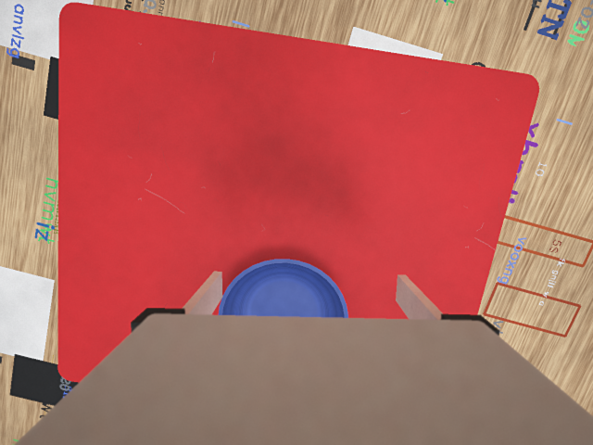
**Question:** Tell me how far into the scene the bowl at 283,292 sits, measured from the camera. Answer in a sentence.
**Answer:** The depth is 24.5 cm.

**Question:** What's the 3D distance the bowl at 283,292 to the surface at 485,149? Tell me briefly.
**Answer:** roughly 18.1 cm

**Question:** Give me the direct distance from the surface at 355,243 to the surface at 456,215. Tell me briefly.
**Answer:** Best guess: 7.8 cm.

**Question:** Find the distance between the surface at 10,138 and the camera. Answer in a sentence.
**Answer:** It's about 22.9 cm away.

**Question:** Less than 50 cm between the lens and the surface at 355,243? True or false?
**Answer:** True

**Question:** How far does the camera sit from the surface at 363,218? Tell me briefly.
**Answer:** Depth: 23.8 cm.

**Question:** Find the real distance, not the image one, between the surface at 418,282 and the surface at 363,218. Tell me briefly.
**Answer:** roughly 6.8 cm

